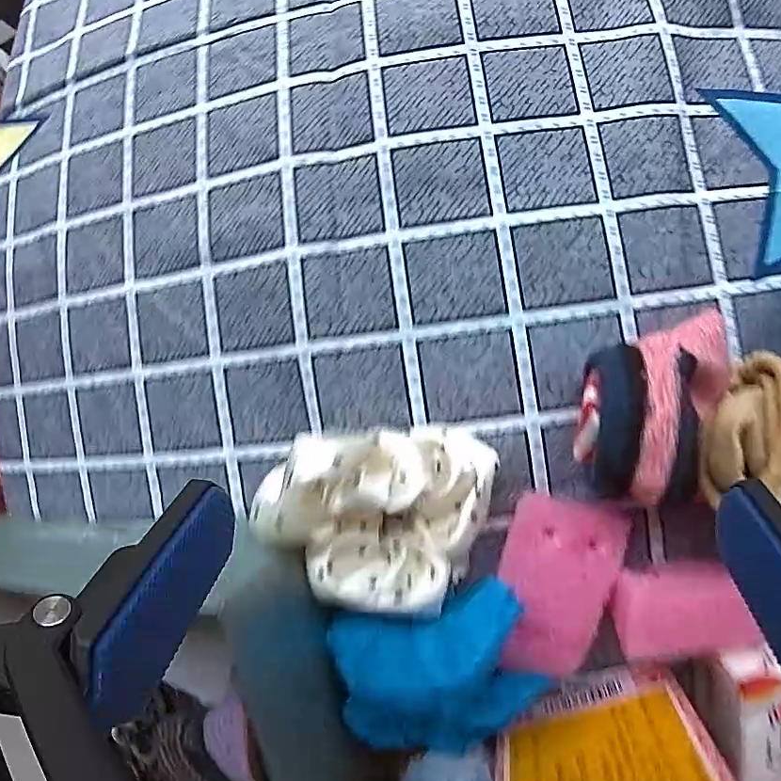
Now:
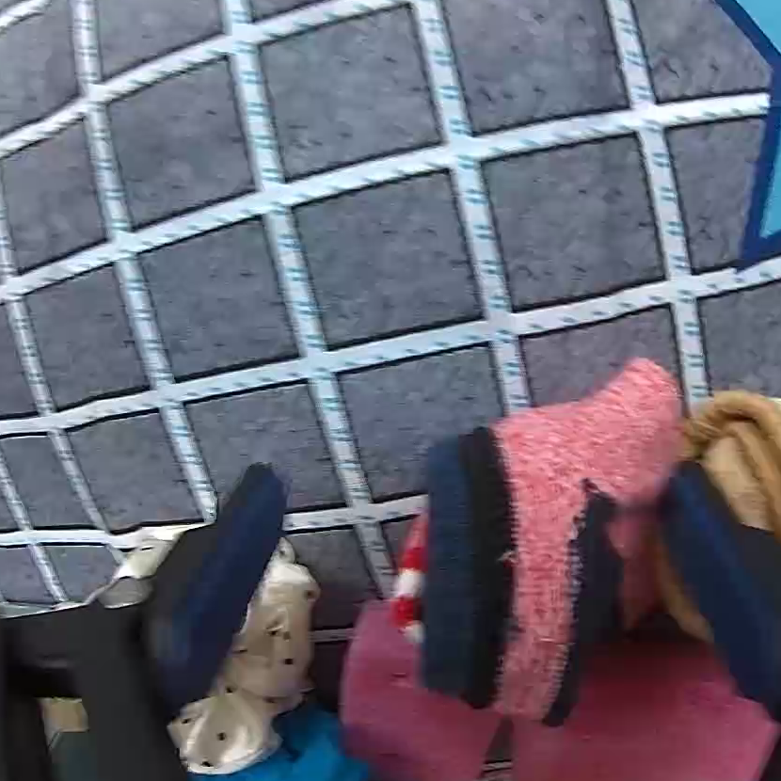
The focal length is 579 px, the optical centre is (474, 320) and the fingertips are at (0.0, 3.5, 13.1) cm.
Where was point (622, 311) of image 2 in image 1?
[691, 300]
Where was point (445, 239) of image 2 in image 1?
[597, 253]
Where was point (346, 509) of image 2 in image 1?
[522, 417]
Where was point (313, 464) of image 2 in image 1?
[504, 384]
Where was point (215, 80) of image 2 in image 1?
[468, 150]
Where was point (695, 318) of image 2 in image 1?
[731, 307]
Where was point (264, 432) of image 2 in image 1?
[474, 362]
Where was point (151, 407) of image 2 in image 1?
[393, 342]
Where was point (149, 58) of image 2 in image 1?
[424, 129]
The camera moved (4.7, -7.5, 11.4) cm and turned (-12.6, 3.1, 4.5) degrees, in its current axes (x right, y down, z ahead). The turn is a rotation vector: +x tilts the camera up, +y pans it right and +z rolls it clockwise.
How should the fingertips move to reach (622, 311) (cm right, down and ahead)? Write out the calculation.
In image 1: (691, 300)
Lens distortion: small
With the camera's turn undone = (691, 300) rotated by (12.6, -3.1, -4.5) degrees = (656, 155)
Disparity in y = 155 - 311 = -156 px
Pixels from centre = 155 - 320 = -165 px
Depth = (focal length * move down - pixels from centre * move ahead) / disparity = (579 * (-7.5) - (-165) * 11.4) / (-156) = (-4342.5 - (-1881)) / (-156) = -2461.5 / (-156) = 15.8 cm
Right of the camera = (x - centre x) * depth / focal length = (622 - 474) * 15.8 / 579 = 4.0 cm
Down from the camera = (y - centre y) * depth / focal length = (311 - 320) * 15.8 / 579 = -0.2 cm
From the fingertips = (right, down, depth) - fingertips = (4.0, -0.2, 15.8) - (0.0, 3.5, 13.1) = (4.0, -3.7, 2.7) cm
If I closed now, would that point be between the fingertips? no
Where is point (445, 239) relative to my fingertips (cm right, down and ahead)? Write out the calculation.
In image 1: (597, 253)
Lens distortion: small
With the camera's turn undone = (597, 253) rotated by (12.6, -3.1, -4.5) degrees = (559, 111)
Disparity in y = 111 - 239 = -128 px
Pixels from centre = 111 - 320 = -209 px
Depth = (focal length * move down - pixels from centre * move ahead) / disparity = (579 * (-7.5) - (-209) * 11.4) / (-128) = (-4342.5 - (-2382.6)) / (-128) = -1959.9 / (-128) = 15.3 cm
Right of the camera = (x - centre x) * depth / focal length = (445 - 474) * 15.3 / 579 = -0.8 cm
Down from the camera = (y - centre y) * depth / focal length = (239 - 320) * 15.3 / 579 = -2.1 cm
From the fingertips = (right, down, depth) - fingertips = (-0.8, -2.1, 15.3) - (0.0, 3.5, 13.1) = (-0.8, -5.6, 2.2) cm
If I closed now, would that point be between the fingertips? no
